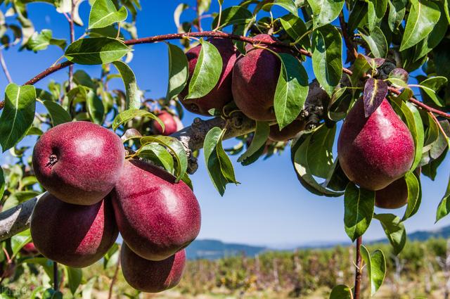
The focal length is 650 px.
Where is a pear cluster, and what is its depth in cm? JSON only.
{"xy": [110, 206], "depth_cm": 58.1}
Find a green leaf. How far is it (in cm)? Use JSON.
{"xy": [290, 90], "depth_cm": 56.2}
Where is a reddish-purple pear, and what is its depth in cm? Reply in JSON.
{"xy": [155, 211], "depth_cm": 55.3}
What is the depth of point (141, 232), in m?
0.551
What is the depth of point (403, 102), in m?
0.588
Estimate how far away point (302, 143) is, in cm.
66.7
